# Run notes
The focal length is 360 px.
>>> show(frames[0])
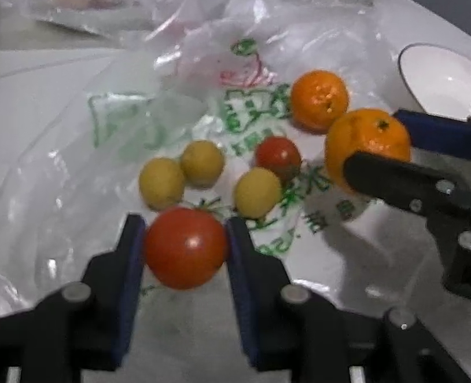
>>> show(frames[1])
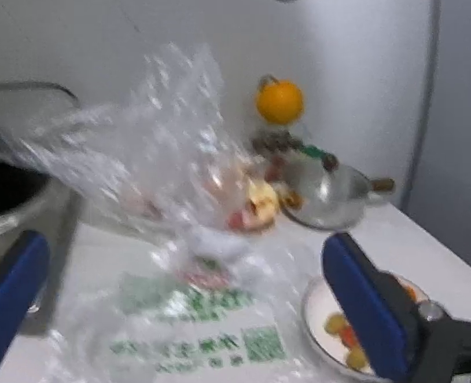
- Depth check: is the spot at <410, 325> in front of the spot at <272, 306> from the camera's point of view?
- Yes.
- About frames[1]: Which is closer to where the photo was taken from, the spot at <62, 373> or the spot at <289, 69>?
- The spot at <62, 373>.
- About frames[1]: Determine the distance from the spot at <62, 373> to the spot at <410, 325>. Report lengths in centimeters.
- ~32.2 centimeters.
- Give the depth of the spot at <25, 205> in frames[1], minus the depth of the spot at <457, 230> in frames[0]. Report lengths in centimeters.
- 29.8 centimeters.
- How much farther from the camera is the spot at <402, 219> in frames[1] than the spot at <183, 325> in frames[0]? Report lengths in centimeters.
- 48.2 centimeters.
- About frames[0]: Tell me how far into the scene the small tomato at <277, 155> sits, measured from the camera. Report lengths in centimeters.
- ~19.3 centimeters.
